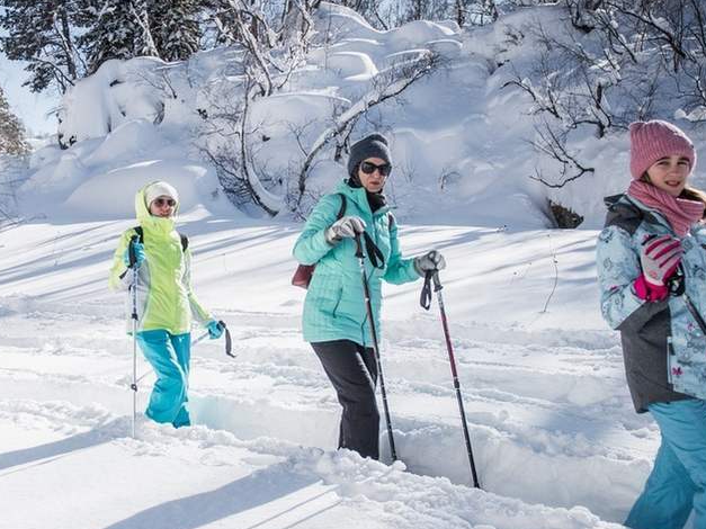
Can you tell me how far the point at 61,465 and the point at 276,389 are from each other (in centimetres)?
241

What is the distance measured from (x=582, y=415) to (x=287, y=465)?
2.67 metres

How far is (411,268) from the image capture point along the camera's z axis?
4.23 meters

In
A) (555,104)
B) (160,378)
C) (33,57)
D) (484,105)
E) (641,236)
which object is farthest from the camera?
(33,57)

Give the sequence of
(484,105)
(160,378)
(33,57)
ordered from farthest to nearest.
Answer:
1. (33,57)
2. (484,105)
3. (160,378)

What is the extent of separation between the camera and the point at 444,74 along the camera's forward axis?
23239 mm

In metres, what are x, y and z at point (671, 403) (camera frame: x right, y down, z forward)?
(1.30, 0.57, 3.13)

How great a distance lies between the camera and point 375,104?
18703mm

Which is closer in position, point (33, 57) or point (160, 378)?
point (160, 378)

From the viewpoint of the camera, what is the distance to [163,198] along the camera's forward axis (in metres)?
4.81

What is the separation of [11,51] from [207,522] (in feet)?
112

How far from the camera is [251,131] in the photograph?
18057 millimetres

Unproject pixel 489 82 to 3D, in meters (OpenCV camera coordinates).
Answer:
(4.43, -6.29, 22.55)

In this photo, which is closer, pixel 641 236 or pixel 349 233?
pixel 641 236

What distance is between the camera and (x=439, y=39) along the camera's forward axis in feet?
85.8

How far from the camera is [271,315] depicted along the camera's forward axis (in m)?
8.32

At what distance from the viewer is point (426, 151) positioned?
19739 millimetres

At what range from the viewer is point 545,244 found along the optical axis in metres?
11.4

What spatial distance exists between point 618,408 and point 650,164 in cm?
289

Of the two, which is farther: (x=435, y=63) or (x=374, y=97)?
(x=435, y=63)

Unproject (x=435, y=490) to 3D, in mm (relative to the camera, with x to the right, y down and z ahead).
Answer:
(348, 1056, 3270)

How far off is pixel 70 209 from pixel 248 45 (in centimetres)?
788

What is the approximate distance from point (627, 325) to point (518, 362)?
3.47m
